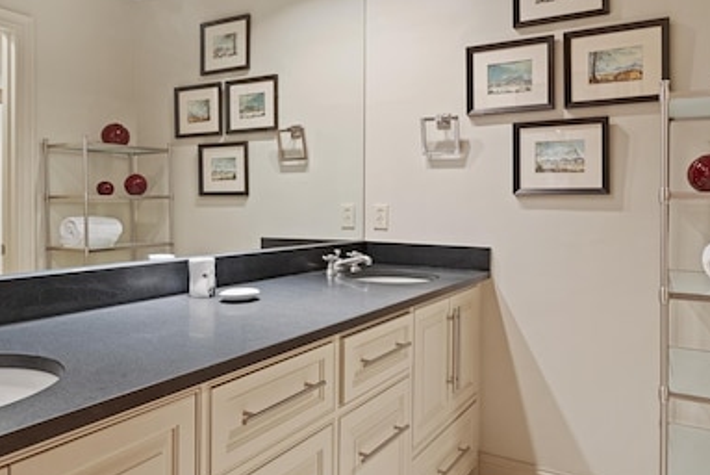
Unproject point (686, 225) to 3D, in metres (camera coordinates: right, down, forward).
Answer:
(1.11, -0.05, 2.20)

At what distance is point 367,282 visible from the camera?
7.40ft

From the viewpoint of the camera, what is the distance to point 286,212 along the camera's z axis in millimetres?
2496

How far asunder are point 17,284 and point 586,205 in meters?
1.95

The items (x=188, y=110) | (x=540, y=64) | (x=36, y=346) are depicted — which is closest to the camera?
(x=36, y=346)

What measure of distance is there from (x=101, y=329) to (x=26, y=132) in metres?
0.54

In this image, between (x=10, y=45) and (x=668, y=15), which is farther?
(x=668, y=15)

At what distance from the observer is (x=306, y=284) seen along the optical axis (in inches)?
85.1

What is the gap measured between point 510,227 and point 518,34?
755 millimetres

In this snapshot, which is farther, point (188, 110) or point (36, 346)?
point (188, 110)

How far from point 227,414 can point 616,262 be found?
170 centimetres

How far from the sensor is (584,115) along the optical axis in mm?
2333

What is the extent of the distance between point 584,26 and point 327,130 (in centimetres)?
106

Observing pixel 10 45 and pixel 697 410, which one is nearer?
pixel 10 45

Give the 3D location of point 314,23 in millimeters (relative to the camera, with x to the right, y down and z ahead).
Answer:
(-182, -927, 2553)

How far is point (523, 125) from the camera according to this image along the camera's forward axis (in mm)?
2414

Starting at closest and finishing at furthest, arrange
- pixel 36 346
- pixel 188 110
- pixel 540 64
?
pixel 36 346, pixel 188 110, pixel 540 64

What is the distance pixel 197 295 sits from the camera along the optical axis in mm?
1815

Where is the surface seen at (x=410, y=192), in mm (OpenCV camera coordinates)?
(232, -202, 2670)

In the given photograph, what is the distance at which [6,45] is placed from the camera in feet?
4.47

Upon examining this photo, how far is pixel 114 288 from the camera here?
64.5 inches

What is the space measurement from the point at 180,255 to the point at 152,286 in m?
0.19

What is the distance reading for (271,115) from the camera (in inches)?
94.6
